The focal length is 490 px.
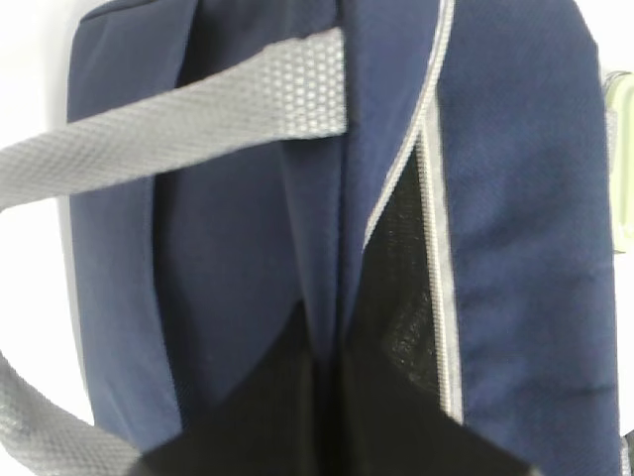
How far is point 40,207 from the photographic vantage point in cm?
26.6

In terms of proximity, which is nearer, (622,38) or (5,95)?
(5,95)

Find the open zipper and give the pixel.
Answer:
(443, 258)

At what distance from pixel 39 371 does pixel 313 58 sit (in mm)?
268

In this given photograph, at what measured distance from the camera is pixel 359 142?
84 mm

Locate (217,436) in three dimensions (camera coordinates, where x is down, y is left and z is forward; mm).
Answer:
(28, 13, 63)

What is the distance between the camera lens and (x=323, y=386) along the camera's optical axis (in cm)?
9.5

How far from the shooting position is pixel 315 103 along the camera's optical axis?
3.22 inches

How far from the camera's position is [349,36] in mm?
80

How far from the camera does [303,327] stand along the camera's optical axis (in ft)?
0.333

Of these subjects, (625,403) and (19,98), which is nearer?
(19,98)

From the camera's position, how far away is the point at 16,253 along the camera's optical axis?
26.2 centimetres

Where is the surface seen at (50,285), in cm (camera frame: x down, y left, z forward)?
(3.5, 14.7, 27.0)

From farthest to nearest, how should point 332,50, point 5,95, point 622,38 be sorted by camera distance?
point 622,38 > point 5,95 > point 332,50

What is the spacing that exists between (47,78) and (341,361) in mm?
248

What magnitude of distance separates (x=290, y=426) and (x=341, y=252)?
0.032m

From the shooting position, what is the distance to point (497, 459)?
0.059 meters

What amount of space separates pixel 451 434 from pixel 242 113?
0.193ft
